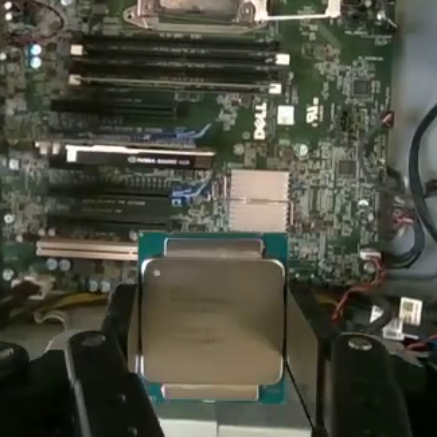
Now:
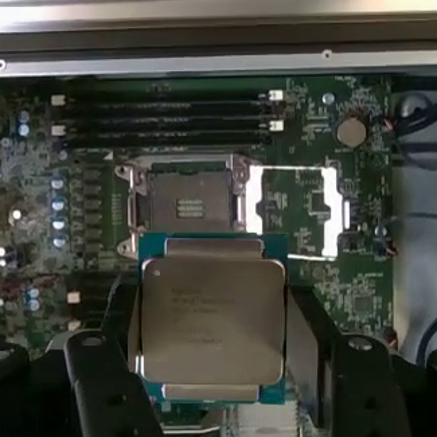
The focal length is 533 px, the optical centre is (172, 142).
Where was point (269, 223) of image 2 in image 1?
[274, 0]
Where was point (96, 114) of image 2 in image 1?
out of view
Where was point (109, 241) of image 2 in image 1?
[115, 7]
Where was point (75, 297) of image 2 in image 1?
[79, 50]
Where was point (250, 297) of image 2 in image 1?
moved
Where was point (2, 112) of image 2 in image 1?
out of view
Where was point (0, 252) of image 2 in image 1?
[7, 5]
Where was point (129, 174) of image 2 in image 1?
out of view
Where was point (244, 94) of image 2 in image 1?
out of view
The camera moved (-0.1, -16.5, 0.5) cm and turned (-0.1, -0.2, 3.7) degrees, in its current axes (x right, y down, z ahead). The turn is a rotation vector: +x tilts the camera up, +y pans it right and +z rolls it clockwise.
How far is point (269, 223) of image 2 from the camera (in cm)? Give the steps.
Same point in image 1: (274, 0)
Lens distortion: small
With the camera's turn undone = (274, 0) rotated by (0.1, 0.2, -3.7) degrees = (267, -7)
Shift in y = -7 - 223 = -230 px
Pixels from centre = -7 - 142 = -149 px
Depth = (focal length × move down - pixels from centre × move ahead) / shift = (533 × (-16.5) - (-149) × 0.5) / (-230) = (-8794.5 - (-74.5)) / (-230) = -8720 / (-230) = 37.9 cm
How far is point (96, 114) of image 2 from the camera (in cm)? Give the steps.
Same point in image 1: out of view, so can't triangulate
Estimated depth ≈ 37.2 cm
